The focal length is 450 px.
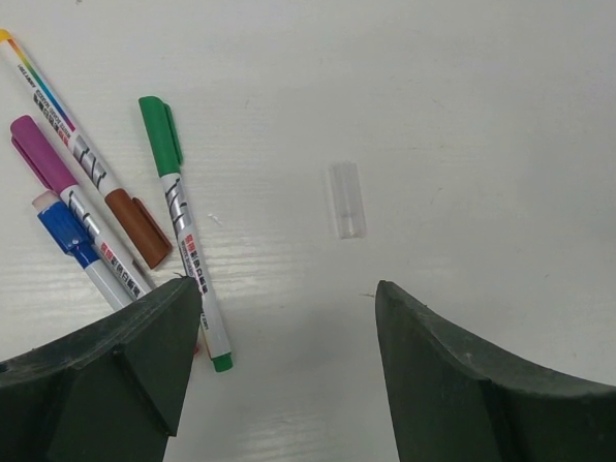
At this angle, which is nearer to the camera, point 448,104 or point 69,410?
point 69,410

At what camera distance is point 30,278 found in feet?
0.685

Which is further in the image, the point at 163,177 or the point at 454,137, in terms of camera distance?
the point at 454,137

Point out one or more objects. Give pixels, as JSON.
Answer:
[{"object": "clear cap", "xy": [348, 201]}]

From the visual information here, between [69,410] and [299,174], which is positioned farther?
[299,174]

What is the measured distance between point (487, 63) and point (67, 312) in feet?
0.893

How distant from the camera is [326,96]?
0.252m

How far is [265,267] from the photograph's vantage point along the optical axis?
0.230 metres

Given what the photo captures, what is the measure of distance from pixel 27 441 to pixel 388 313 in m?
0.090

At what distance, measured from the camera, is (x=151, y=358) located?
0.104 meters

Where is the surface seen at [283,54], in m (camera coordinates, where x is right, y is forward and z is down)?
(-0.014, 0.252, -0.099)

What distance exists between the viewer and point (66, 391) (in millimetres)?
67

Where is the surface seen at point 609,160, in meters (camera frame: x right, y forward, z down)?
(0.187, 0.280, -0.044)

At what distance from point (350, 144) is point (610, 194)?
0.165 m

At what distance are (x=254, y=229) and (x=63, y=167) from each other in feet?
0.318

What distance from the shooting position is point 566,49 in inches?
11.34

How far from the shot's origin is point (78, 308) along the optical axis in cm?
21.0

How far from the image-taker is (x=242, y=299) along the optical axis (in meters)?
0.226
